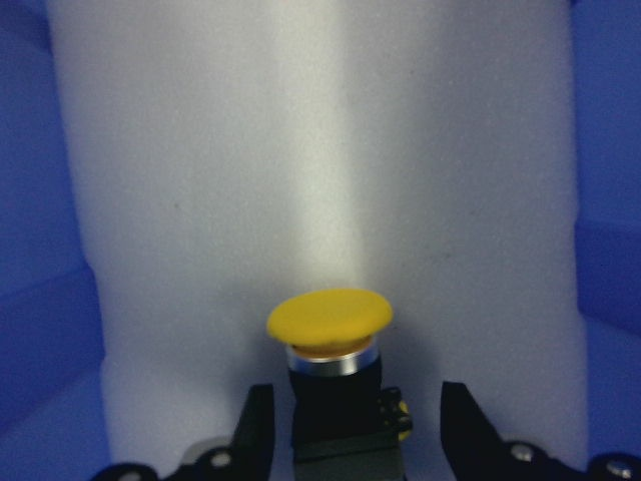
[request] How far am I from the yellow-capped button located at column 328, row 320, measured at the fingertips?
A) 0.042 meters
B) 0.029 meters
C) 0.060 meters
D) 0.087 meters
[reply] A
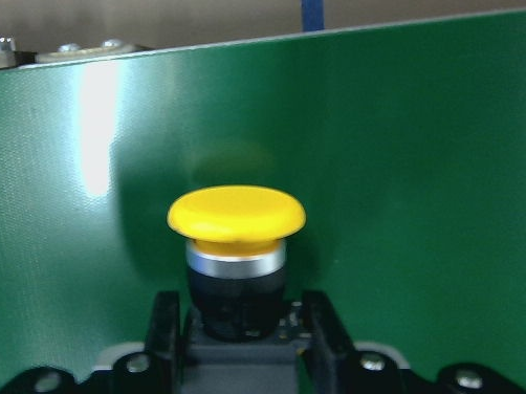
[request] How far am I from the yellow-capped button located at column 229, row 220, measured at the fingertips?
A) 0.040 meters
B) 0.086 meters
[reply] A
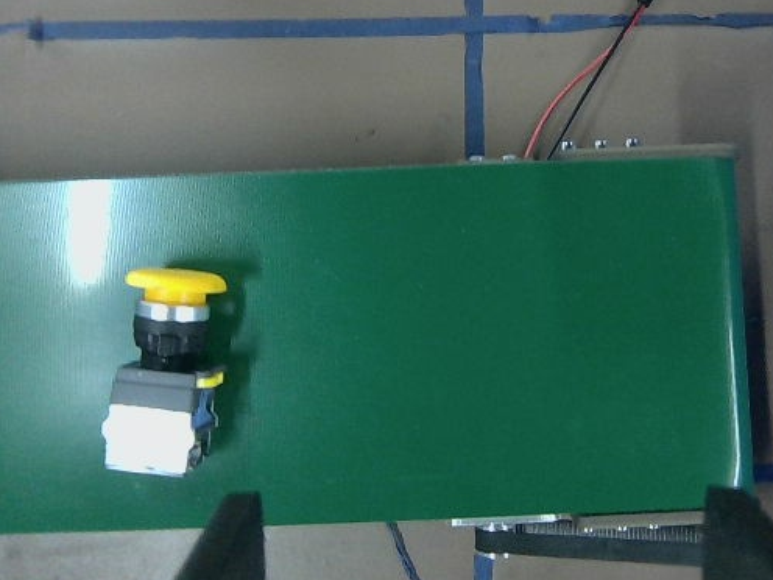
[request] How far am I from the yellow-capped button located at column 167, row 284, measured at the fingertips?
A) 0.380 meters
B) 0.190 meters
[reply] B
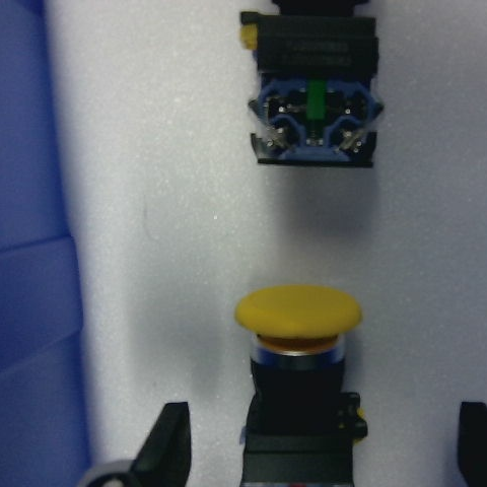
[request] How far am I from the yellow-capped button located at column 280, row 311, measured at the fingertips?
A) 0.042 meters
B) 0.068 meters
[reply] A
